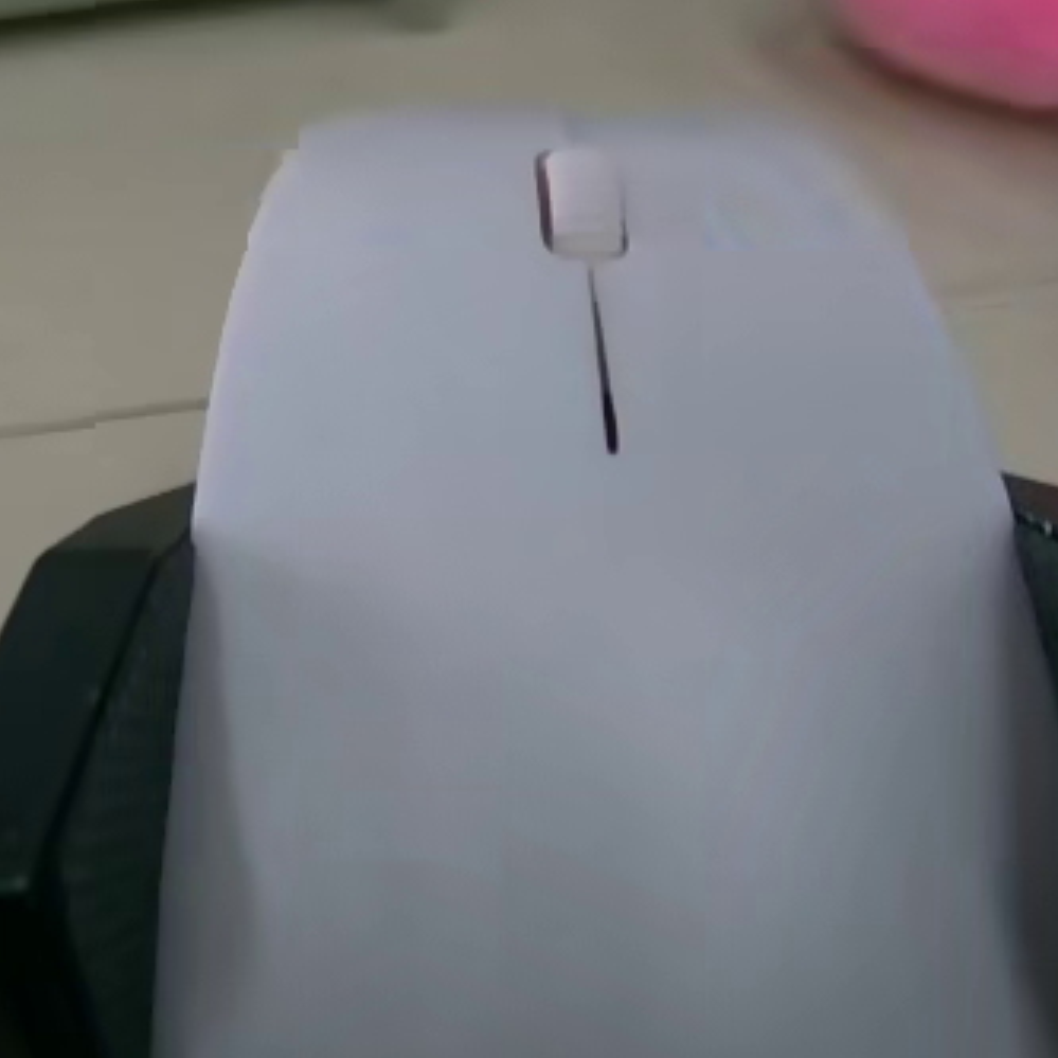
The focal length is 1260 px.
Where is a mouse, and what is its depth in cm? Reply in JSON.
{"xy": [624, 814], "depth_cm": 7.4}
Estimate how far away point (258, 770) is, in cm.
7.5
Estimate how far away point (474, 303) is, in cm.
9.5
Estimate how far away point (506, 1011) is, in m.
0.07
